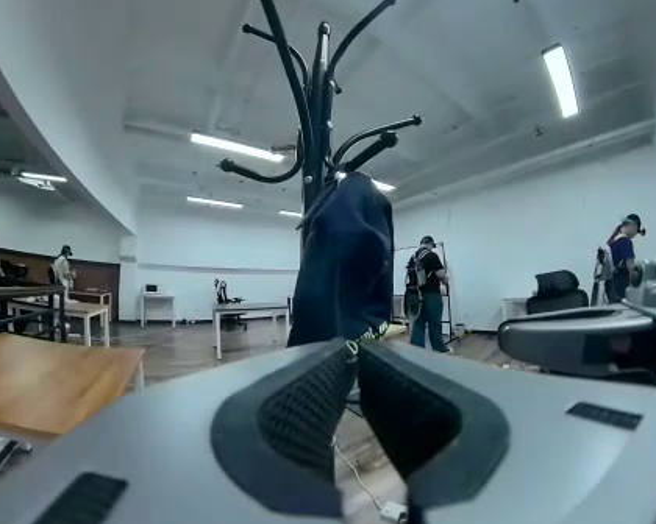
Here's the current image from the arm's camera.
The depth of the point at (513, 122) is 9.1 ft.
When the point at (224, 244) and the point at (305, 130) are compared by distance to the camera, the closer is the point at (305, 130).
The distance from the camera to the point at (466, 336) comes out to 12.8 ft.
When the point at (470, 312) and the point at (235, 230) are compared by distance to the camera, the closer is the point at (470, 312).
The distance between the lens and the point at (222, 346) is 13.0 ft.
